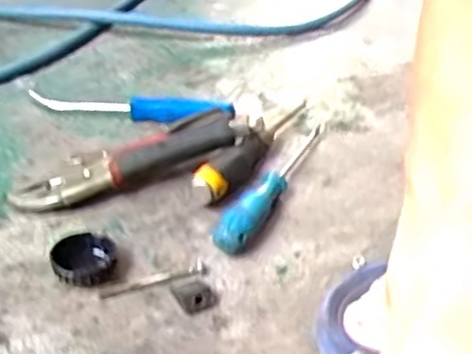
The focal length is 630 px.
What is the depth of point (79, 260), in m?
0.455
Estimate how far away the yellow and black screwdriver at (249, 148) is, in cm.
59.6
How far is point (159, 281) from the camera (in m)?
0.461
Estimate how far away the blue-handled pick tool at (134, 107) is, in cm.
61.7
